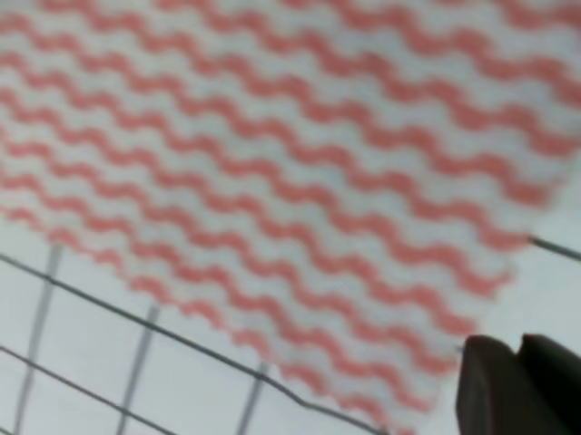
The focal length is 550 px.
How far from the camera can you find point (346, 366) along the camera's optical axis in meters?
0.183

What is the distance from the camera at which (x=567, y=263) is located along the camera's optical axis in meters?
0.160

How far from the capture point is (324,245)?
0.584ft

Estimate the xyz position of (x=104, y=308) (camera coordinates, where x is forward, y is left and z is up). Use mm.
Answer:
(214, 68, -29)

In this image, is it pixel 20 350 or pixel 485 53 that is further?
pixel 20 350

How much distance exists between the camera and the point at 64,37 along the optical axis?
0.195 meters

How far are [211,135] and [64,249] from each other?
7.8cm

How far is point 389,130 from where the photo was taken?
16.5 cm

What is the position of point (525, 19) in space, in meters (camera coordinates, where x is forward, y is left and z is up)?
(0.150, -0.066, 0.058)

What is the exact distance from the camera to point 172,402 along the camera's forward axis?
212 millimetres

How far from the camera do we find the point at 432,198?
165 mm

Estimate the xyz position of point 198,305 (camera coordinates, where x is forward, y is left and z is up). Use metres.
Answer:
(0.197, 0.030, -0.026)

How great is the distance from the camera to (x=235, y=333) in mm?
196

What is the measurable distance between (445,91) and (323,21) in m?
0.042

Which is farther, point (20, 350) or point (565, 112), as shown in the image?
point (20, 350)

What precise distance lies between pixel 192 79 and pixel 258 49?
0.080 feet

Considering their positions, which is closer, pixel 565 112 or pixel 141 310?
pixel 565 112

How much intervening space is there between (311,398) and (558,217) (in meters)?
0.098

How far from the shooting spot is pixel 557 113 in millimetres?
152

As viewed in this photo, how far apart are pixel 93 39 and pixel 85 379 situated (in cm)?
13.0

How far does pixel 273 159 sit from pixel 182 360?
0.276 feet
